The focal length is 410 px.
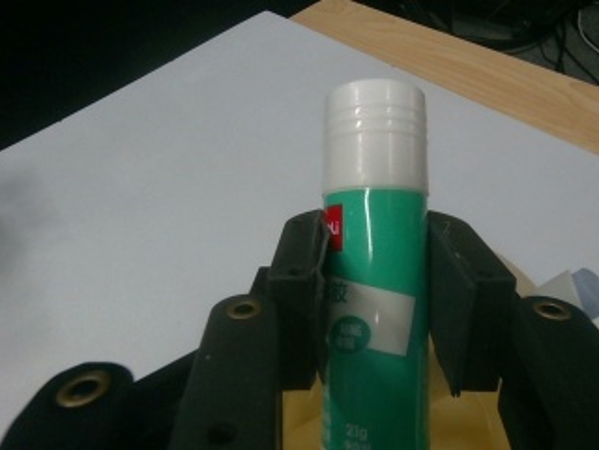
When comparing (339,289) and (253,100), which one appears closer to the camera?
(339,289)

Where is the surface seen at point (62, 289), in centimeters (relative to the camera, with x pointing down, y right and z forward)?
(4.1, -15.1, 27.4)

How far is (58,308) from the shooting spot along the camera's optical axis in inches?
10.40

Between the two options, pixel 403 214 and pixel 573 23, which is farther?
pixel 573 23

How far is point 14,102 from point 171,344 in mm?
365

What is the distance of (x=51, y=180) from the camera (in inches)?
13.74

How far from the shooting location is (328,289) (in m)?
0.081

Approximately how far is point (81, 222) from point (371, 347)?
0.292 meters

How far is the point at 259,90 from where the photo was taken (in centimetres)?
36.9

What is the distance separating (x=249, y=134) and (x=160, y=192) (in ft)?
0.272

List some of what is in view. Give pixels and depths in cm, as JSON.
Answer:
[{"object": "glue stick", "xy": [373, 282], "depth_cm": 7.7}]

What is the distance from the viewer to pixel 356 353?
0.076 metres

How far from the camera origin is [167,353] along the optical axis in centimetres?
22.8

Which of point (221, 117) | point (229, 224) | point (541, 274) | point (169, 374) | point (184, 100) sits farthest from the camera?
point (184, 100)

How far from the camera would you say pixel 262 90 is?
0.368 meters

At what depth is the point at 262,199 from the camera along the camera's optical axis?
0.933 ft

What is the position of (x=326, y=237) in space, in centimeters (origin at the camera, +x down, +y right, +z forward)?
(0.2, 0.5, 8.0)

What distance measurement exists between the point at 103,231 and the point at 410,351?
0.274m
